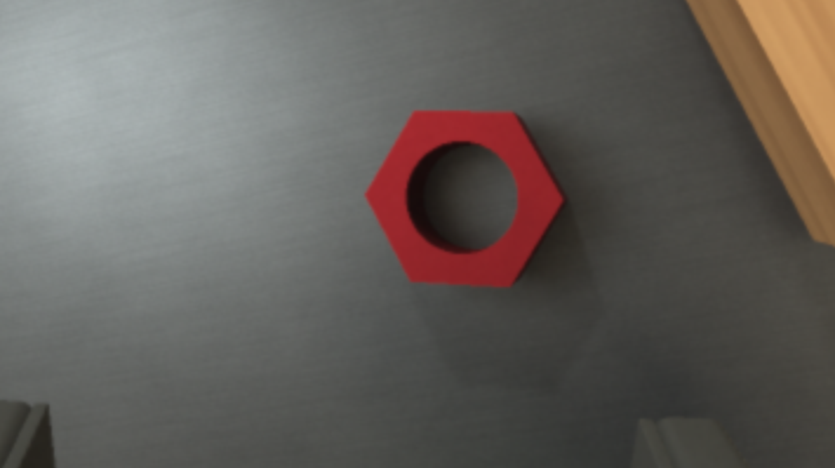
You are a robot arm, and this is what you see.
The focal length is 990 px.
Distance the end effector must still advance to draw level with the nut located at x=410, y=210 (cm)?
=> 6.7 centimeters
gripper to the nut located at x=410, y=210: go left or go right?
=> right
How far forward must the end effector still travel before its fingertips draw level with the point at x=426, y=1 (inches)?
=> 3.9 inches
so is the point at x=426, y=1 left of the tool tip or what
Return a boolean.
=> false
